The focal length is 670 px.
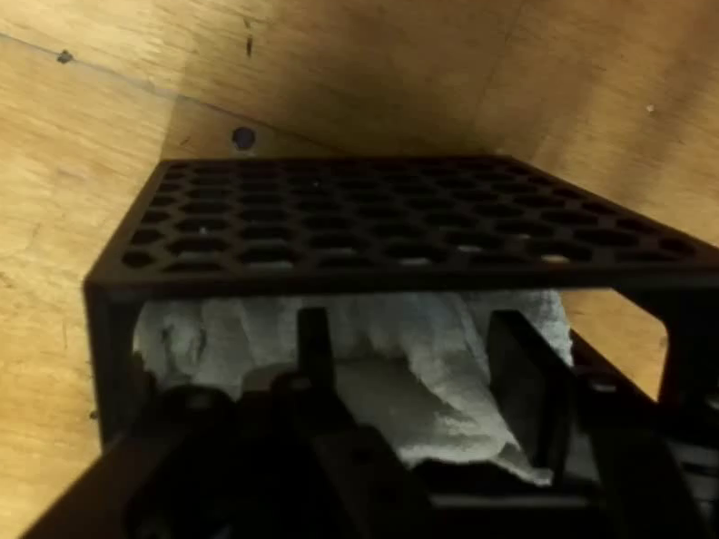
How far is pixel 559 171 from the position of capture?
27.3 centimetres

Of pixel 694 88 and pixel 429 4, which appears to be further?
pixel 694 88

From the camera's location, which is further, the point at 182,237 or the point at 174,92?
the point at 174,92

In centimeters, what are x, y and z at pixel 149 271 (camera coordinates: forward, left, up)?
(12.5, 4.1, 0.0)

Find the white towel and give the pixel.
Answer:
(431, 401)

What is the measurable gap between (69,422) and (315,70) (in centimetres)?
17.8

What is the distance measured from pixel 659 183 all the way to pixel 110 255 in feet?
0.748

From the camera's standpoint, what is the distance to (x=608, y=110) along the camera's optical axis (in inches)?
10.51

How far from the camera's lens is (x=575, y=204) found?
187mm

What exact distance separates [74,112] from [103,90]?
0.013 m

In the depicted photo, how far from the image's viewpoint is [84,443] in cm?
27.8

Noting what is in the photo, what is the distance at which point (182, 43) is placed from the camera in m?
0.231

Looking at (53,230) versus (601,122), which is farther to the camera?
(601,122)

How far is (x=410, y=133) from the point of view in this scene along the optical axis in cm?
25.7

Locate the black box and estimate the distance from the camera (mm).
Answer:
(414, 279), 133 mm

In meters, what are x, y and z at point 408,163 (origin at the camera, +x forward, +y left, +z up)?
(0.243, -0.017, 0.038)

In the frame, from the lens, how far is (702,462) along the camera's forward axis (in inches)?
4.80

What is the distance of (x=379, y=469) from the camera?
0.095 m
